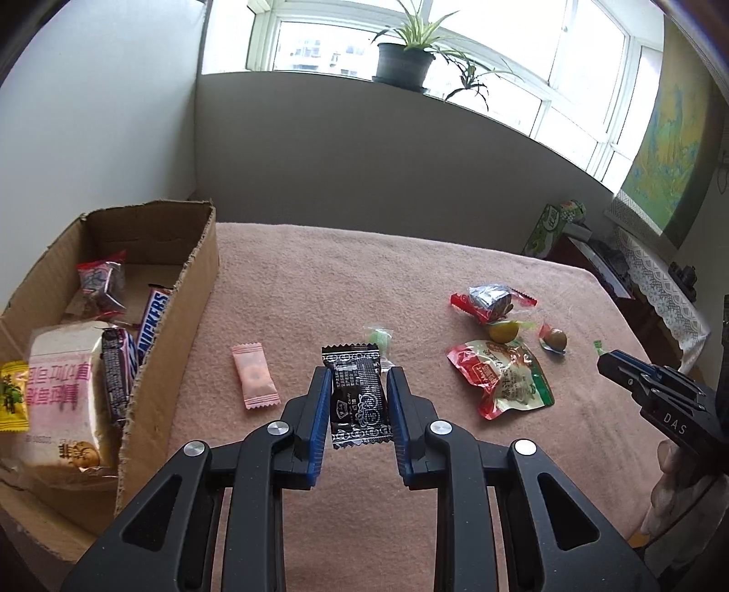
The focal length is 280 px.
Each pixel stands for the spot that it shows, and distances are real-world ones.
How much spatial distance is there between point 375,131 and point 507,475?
707mm

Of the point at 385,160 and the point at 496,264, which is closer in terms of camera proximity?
the point at 496,264

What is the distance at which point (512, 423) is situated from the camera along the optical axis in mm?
174

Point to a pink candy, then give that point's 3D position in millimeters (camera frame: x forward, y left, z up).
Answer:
(253,381), at (161, 66, -49)

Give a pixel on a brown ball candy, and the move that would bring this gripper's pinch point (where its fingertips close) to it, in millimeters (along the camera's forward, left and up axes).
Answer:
(557, 339), offset (107, -206, -4)

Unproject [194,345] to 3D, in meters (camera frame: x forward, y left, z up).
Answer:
(0.174, 0.117, -0.030)

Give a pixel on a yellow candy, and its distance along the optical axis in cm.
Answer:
(503, 331), 22.1 cm

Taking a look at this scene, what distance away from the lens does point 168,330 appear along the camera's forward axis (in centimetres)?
11.9

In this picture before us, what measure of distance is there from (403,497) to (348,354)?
91 mm

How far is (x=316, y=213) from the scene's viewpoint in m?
0.730

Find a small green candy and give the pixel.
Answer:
(380, 338)

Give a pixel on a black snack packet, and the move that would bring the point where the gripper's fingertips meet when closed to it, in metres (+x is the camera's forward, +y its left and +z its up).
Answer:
(358, 396), offset (-0.016, 0.000, -0.005)

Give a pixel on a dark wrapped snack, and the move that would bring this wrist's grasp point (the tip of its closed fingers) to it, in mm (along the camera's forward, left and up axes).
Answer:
(490, 298), offset (94, -114, 38)

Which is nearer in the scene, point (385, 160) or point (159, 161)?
point (159, 161)

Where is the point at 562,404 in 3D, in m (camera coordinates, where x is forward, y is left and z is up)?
(0.194, -0.185, -0.092)

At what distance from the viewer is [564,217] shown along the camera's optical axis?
70.0 centimetres

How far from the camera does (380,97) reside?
531 millimetres

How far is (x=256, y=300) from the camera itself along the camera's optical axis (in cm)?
21.4

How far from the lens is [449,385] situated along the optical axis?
0.638 feet

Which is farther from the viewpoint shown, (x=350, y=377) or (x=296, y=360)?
(x=296, y=360)

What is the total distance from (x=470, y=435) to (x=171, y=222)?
258mm

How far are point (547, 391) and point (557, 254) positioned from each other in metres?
0.790

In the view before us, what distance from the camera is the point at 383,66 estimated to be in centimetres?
49.9
